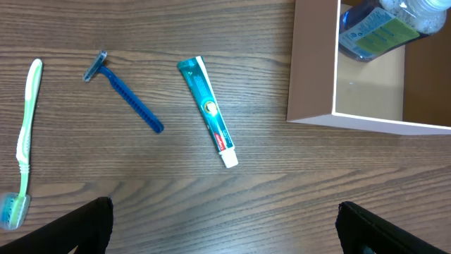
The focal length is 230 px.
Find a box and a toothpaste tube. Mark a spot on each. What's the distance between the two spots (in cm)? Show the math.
Box: pixel (384, 95), depth ≈ 33.7 cm
Toothpaste tube: pixel (192, 66), depth ≈ 28.7 cm
Difference across the image ≈ 28.0 cm
Depth difference = 33.7 - 28.7 = 5.0 cm
Distance = √(difference across the image² + depth difference²) = √(28.0² + 5.0²) = 28.4 cm
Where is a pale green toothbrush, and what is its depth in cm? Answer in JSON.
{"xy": [15, 202], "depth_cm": 24.9}
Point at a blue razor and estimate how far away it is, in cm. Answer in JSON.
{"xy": [97, 67], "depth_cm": 26.7}
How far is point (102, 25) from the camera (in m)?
0.280
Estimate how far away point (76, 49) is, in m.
0.274
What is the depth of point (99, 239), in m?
0.085
